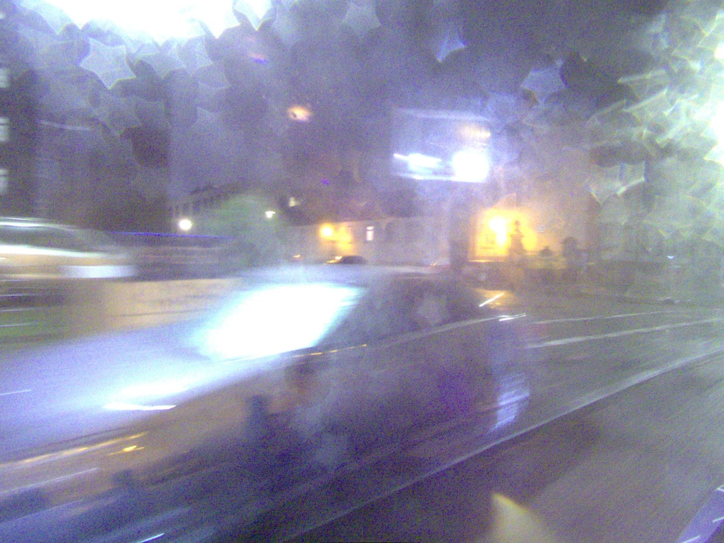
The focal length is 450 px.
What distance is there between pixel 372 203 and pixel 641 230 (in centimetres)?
2725

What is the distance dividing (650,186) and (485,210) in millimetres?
13548

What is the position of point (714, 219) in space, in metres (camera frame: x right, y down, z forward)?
(43.41, -6.20, 54.37)

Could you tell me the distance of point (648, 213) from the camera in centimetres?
3651

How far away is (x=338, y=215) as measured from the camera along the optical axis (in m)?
54.8

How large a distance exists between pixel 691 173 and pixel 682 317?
40.7 metres

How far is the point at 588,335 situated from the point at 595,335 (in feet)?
0.39

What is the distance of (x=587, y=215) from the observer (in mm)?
31119

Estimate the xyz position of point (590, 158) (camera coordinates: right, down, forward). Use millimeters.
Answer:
(15951, -7564, 30921)

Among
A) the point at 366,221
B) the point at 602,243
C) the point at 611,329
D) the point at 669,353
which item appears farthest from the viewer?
the point at 366,221

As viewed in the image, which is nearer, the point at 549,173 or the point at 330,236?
the point at 549,173

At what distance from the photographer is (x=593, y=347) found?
800cm

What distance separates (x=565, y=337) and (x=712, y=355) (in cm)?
234

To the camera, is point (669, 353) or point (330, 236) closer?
point (669, 353)

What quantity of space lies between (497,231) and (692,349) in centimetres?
2986

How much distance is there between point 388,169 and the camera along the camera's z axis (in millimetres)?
6503

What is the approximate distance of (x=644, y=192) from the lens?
117ft

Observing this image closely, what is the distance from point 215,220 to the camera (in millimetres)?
10185

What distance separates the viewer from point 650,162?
36727 millimetres

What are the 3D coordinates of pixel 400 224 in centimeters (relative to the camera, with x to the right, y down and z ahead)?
(394, -463, 4585)

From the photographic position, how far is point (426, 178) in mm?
6607

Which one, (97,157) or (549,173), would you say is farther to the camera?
(97,157)

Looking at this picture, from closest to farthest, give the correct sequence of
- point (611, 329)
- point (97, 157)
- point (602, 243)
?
point (611, 329) → point (602, 243) → point (97, 157)
